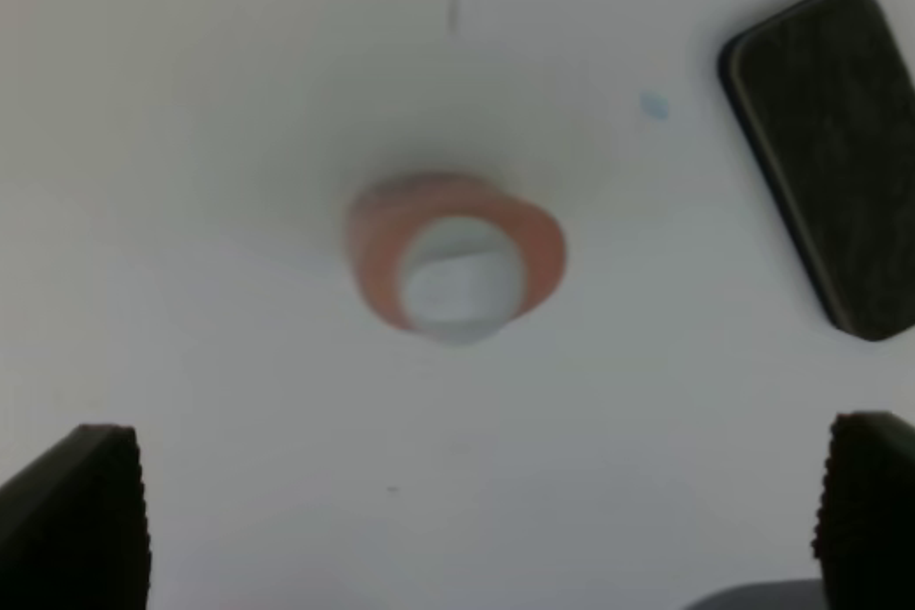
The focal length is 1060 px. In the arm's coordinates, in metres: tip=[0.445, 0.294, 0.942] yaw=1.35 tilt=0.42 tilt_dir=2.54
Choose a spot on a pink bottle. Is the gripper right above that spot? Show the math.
Pink bottle: pixel (453, 262)
Where the gripper would land: (349, 280)
Gap right in the picture ≈ 0.015 m
Gap up in the picture ≈ 0.015 m
Picture right, in the arm's axes = (cos(yaw), sin(yaw)) = (cos(1.35), sin(1.35)) = (0.219, 0.976)
Picture up, in the arm's axes = (-sin(yaw), cos(yaw)) = (-0.976, 0.219)
Move = gap right * picture right + gap up * picture up = 0.015 * (0.219, 0.976) + 0.015 * (-0.976, 0.219) = (-0.011, 0.018) m
Goal = tip + move = (0.445, 0.294) + (-0.011, 0.018) = (0.434, 0.312) m
Length of the move = sqrt((-0.011)^2 + 0.018^2) = 0.021 m
Lined up (within 0.02 m)? 0.021 >= 0.02, so no
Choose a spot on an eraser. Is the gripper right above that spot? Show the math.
Eraser: pixel (856, 181)
Where the gripper would land: (349, 280)
Gap right in the picture ≈ 0.165 m
Gap up in the picture ≈ 0.030 m
Picture right, in the arm's axes = (cos(yaw), sin(yaw)) = (cos(1.35), sin(1.35)) = (0.219, 0.976)
Picture up, in the arm's axes = (-sin(yaw), cos(yaw)) = (-0.976, 0.219)
Move = gap right * picture right + gap up * picture up = 0.165 * (0.219, 0.976) + 0.030 * (-0.976, 0.219) = (0.007, 0.168) m
Goal = tip + move = (0.445, 0.294) + (0.007, 0.168) = (0.452, 0.462) m
Length of the move = sqrt(0.007^2 + 0.168^2) = 0.168 m
Lined up (within 0.02 m)? 0.168 >= 0.02, so no
